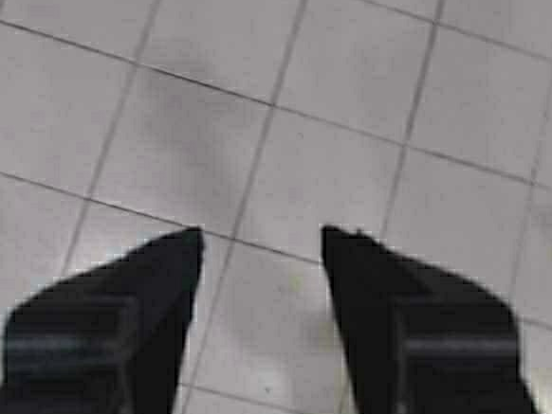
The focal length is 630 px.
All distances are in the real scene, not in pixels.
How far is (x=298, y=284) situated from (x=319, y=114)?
12.64 inches

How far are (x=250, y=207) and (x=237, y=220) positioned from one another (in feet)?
0.11

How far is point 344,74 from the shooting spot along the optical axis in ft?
3.94

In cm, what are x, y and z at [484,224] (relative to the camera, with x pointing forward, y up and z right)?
(118.9, -3.2, 39.3)

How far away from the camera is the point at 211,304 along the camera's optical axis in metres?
1.11

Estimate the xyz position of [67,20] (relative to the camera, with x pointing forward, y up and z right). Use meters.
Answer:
(1.147, 0.339, -0.378)

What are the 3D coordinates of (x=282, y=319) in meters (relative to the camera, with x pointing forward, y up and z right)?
(1.123, -0.202, 0.011)

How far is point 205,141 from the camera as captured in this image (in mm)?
1146

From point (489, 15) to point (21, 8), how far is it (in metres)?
0.89

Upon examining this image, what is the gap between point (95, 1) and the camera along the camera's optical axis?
3.802 ft

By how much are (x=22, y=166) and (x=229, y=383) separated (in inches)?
20.68

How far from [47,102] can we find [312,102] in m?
0.48

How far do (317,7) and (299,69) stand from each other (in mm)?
131

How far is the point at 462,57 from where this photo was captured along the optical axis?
1239 mm

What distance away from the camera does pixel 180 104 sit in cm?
115.0

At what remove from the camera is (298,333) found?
1127 mm

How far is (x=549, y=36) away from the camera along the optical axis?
126.8cm

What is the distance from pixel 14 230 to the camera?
108.8 centimetres
